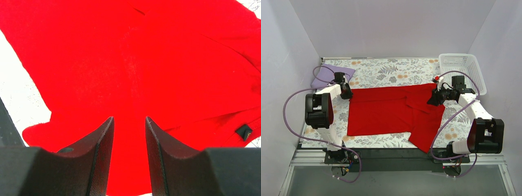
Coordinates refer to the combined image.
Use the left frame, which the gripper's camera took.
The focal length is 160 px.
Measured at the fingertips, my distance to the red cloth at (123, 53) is 15.0 centimeters.
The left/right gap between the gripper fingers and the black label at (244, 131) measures 15.3 centimeters to the right.
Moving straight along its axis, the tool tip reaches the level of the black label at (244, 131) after 2.3 centimeters.
